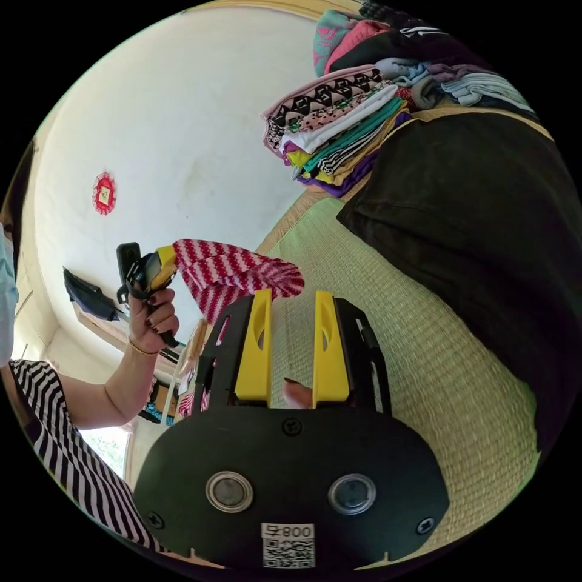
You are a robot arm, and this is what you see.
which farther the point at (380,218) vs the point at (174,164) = the point at (174,164)
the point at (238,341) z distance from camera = 7.8 cm
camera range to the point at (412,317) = 9.6 cm
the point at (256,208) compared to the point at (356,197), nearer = the point at (356,197)
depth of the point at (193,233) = 59.0 cm
